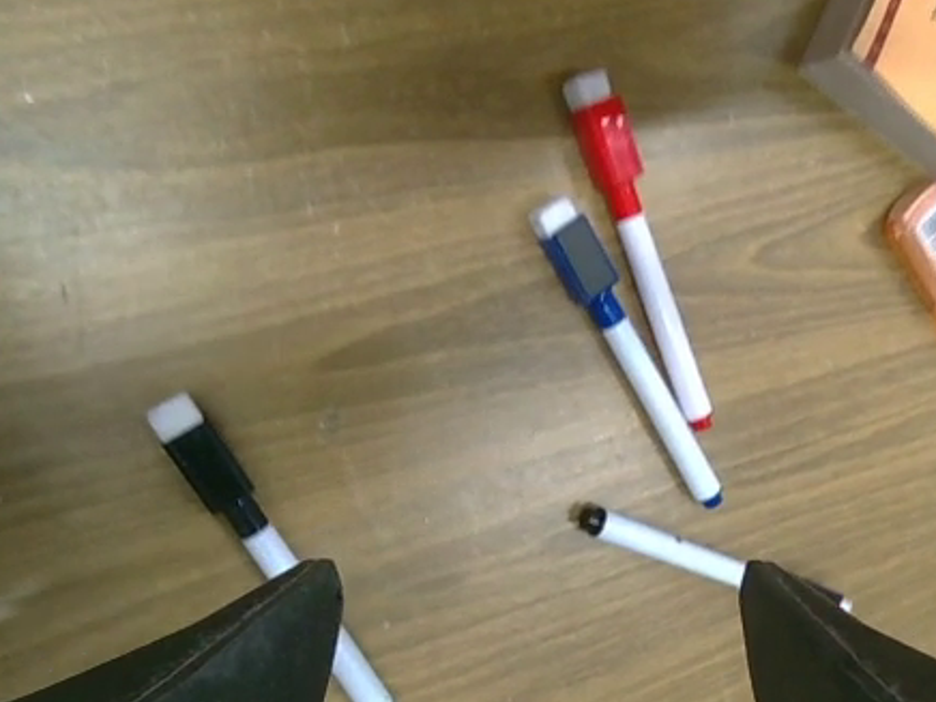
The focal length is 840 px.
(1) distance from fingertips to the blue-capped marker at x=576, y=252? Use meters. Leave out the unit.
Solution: 0.125
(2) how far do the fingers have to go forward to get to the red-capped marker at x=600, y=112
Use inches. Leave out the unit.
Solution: 5.9
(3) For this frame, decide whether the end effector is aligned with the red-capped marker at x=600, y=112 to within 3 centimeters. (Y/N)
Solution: Y
